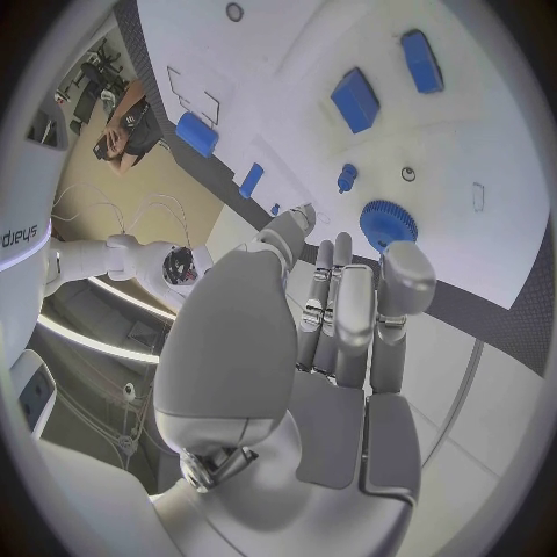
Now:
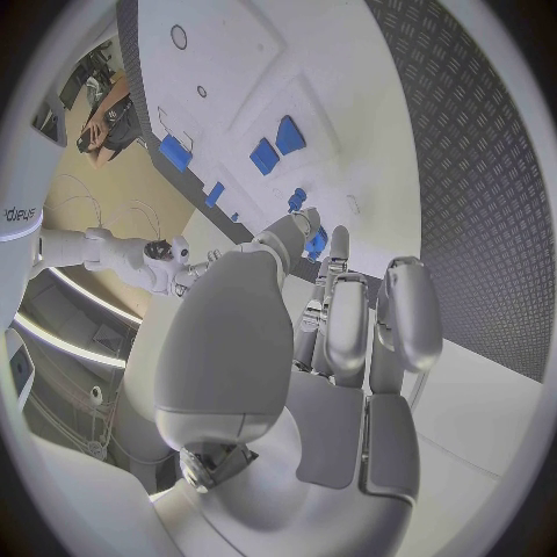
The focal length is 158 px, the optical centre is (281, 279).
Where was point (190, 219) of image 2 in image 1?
[219, 218]
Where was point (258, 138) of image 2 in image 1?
[338, 73]
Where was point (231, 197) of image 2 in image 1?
[272, 183]
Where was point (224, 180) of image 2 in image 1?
[264, 160]
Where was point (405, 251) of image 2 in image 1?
[514, 268]
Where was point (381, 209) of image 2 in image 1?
[508, 213]
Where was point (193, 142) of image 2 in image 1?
[219, 106]
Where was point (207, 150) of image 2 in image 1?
[238, 119]
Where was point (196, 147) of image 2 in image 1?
[224, 117]
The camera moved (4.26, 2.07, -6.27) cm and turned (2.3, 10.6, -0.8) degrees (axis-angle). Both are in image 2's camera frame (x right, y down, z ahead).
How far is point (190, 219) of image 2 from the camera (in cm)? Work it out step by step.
Match in image 1: (219, 218)
Lens distortion: too large to triangulate
Depth ≈ 190.6 cm
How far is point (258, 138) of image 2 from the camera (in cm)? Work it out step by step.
Match in image 1: (338, 73)
Lens distortion: too large to triangulate
Depth ≈ 12.5 cm
